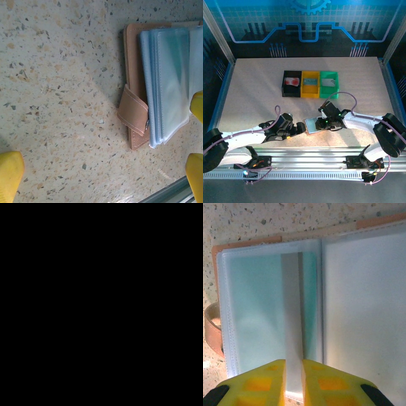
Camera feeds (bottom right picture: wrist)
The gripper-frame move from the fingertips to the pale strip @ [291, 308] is 0 cm left, 3 cm up and 1 cm forward.
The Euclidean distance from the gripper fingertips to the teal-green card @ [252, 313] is 4 cm.
